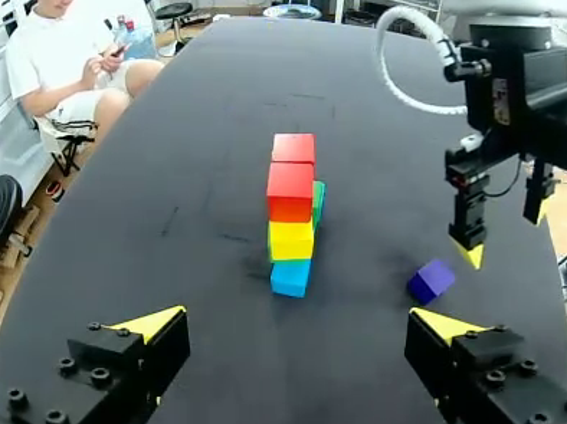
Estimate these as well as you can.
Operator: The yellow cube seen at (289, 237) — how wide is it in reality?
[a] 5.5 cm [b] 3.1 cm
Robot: [b] 3.1 cm
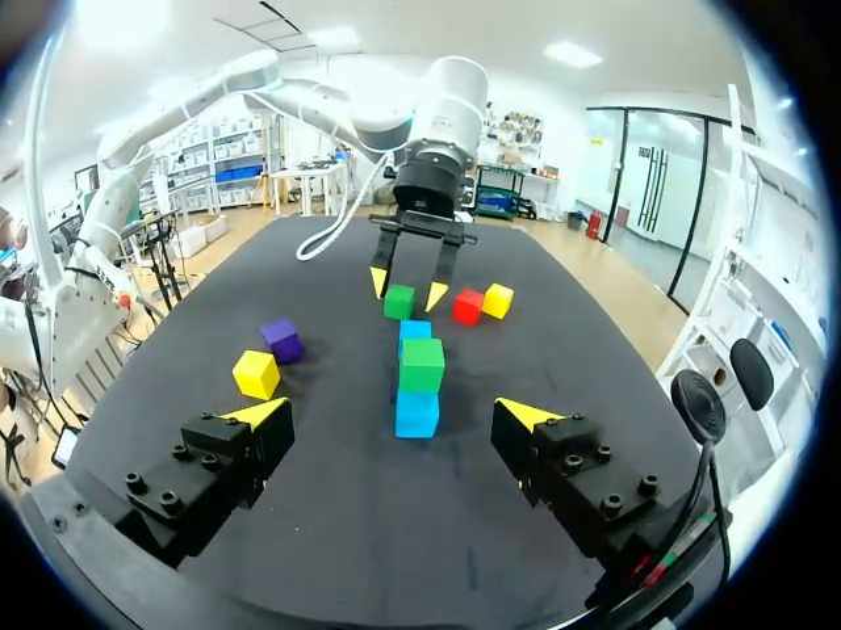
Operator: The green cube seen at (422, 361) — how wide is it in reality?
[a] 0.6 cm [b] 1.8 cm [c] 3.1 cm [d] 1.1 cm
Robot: [c] 3.1 cm
